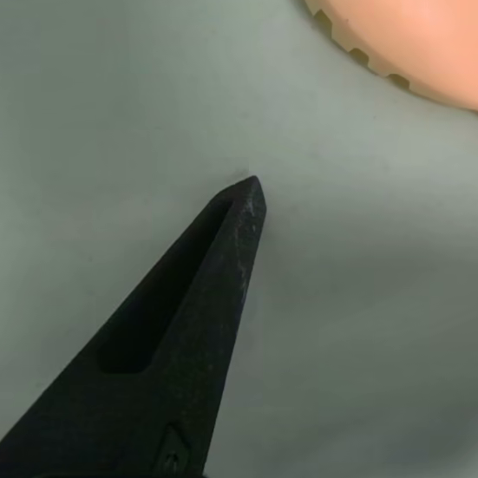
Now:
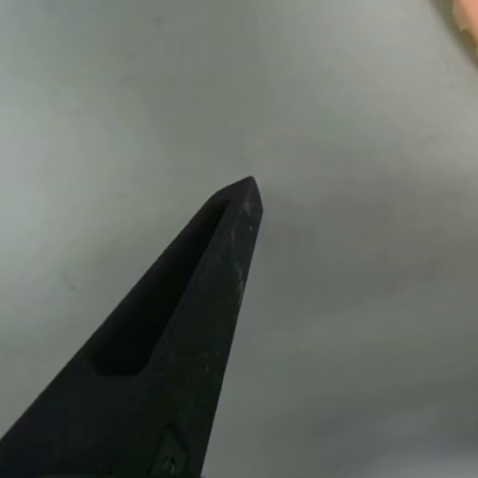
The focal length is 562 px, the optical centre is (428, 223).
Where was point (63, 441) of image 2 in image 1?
on the gripper
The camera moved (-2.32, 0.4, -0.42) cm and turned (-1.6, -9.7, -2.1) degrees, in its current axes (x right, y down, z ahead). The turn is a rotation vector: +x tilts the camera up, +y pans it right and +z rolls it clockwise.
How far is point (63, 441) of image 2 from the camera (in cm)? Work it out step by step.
In image 1: it moves with the camera, so can't triangulate
Depth by eye ≈ 6.4 cm
